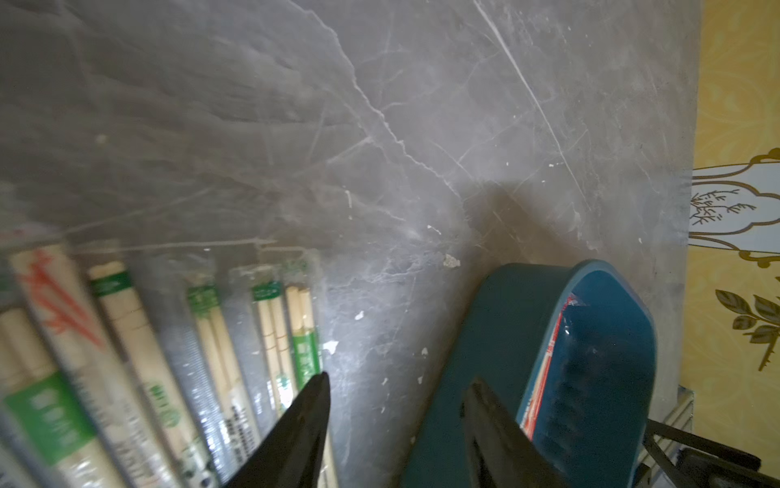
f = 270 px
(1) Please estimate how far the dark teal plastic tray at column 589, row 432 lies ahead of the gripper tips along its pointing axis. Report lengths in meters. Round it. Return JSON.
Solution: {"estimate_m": 0.07}
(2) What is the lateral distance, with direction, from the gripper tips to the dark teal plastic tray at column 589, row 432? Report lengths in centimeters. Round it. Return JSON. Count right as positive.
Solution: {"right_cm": 16}
